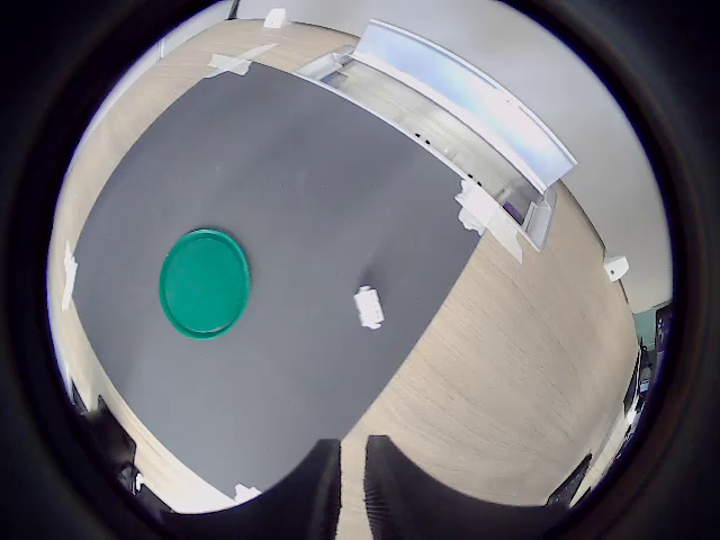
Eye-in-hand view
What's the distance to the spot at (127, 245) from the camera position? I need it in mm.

About 210 mm.

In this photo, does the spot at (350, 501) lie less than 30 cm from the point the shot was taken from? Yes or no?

Yes.

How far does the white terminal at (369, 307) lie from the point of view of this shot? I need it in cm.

About 23.1 cm.

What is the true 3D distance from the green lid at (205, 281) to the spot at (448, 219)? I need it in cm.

About 21.4 cm.

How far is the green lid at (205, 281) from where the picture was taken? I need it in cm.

About 22.2 cm.

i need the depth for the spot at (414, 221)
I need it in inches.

About 10.6 in.

